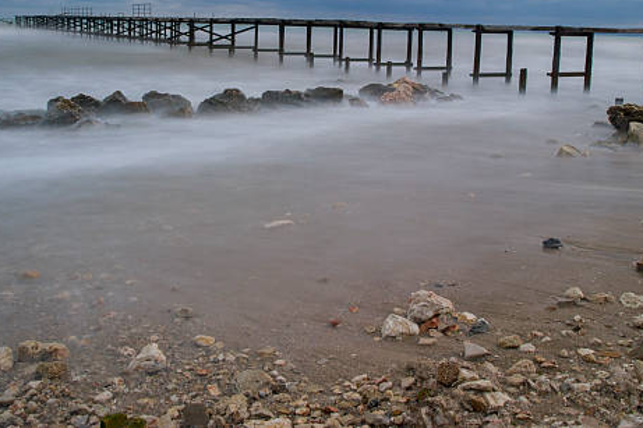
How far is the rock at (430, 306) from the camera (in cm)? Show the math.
Endpoints: (406, 308), (454, 308)
Physical size ≈ 22.3 cm
Size in pixels = 454 − 406 = 48 px
Focal length ≈ 600 px
Distance from the camera = focal length × physical size / size in pixels = 600 × 22.3 / 48 = 278.8 cm
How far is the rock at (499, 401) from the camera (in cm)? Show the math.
Endpoints: (484, 401), (511, 398)
Physical size ≈ 9.2 cm
Size in pixels = √((511 − 484)² + (401 − 398)²) = 27 px
Distance from the camera = focal length × physical size / size in pixels = 600 × 9.2 / 27 = 204.4 cm
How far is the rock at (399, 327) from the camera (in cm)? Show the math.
Endpoints: (380, 326), (419, 328)
Physical size ≈ 17.0 cm
Size in pixels = √((419 − 380)² + (328 − 326)²) = 39 px
Distance from the camera = focal length × physical size / size in pixels = 600 × 17.0 / 39 = 261.5 cm
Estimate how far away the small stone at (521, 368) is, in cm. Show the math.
Endpoints: (506, 370), (536, 371)
Physical size ≈ 11.6 cm
Size in pixels = √((536 − 506)² + (371 − 370)²) = 30 px
Distance from the camera = focal length × physical size / size in pixels = 600 × 11.6 / 30 = 232.0 cm
